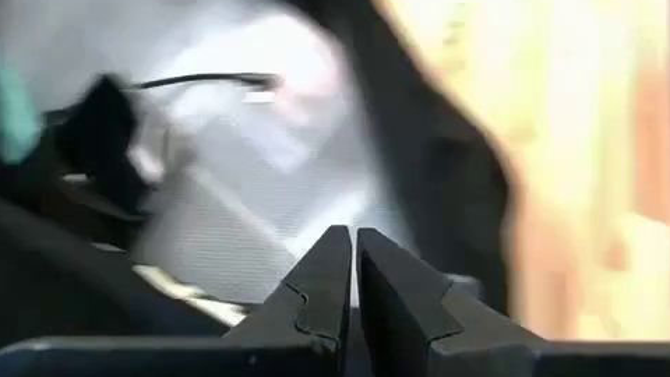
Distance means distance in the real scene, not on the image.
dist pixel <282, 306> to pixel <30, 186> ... 26.5 cm.
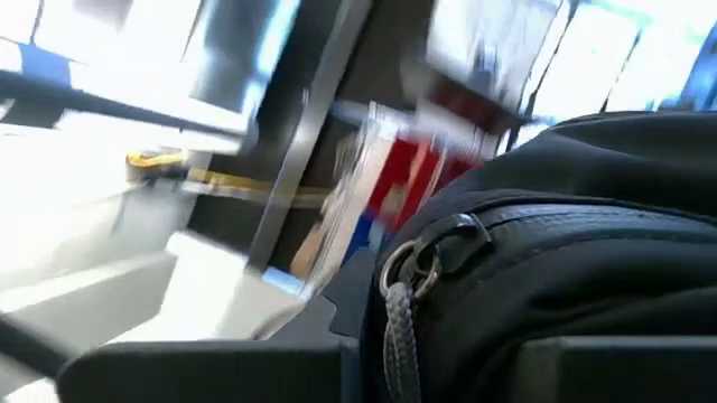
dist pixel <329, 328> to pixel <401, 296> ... 2.5 cm.
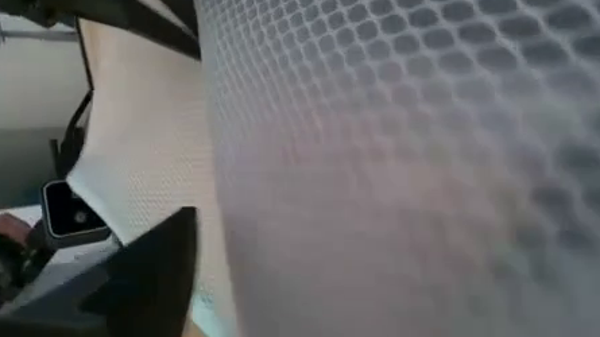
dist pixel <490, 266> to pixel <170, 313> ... 5.7 cm.
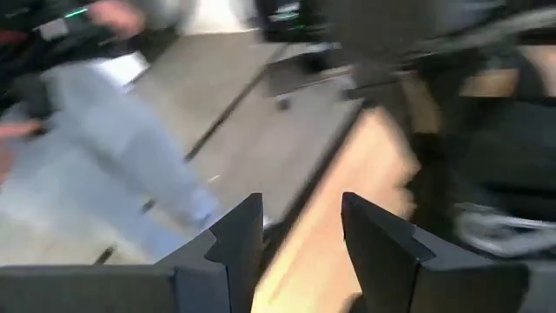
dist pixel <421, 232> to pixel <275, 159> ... 141.2 cm.
